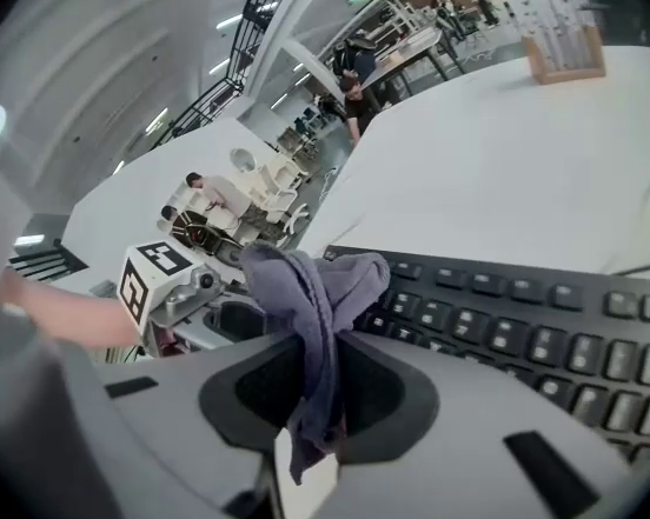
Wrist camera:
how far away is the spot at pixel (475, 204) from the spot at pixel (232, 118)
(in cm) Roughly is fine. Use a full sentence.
The vector from the spot at pixel (232, 118) to the spot at pixel (475, 204) has a length of 467 centimeters.
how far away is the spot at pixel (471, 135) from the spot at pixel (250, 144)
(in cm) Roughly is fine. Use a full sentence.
The vector from the spot at pixel (250, 144) to the spot at pixel (471, 135) has a length of 428 centimeters.
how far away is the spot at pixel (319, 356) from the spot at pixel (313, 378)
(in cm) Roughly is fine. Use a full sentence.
The vector from the spot at pixel (313, 378) to the spot at pixel (319, 356) has a length of 2 centimeters.
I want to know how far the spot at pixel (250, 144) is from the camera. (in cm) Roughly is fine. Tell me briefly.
The depth of the spot at pixel (250, 144) is 322 centimeters.
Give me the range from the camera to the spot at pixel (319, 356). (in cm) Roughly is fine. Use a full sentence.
Measured from the camera, the spot at pixel (319, 356) is 10 centimeters away.
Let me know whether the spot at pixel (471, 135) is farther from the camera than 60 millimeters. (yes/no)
yes
